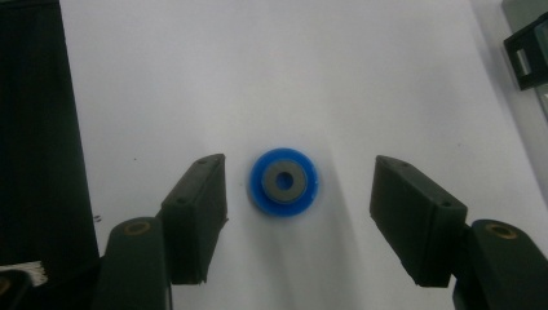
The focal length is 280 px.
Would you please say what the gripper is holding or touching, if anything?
Nothing; its fingers are open.
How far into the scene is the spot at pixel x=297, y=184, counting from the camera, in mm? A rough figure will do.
118
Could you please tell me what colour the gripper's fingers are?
The gripper's fingers are black.
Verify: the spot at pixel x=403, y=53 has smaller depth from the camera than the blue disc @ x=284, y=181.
No
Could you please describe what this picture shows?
The picture shows a gripper's two open dark fingers on either side of a round blue piece with a grey centre, lying on a white surface.
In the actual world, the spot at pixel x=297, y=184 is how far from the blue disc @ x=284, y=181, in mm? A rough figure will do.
6
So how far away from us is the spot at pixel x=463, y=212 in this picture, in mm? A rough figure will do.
66
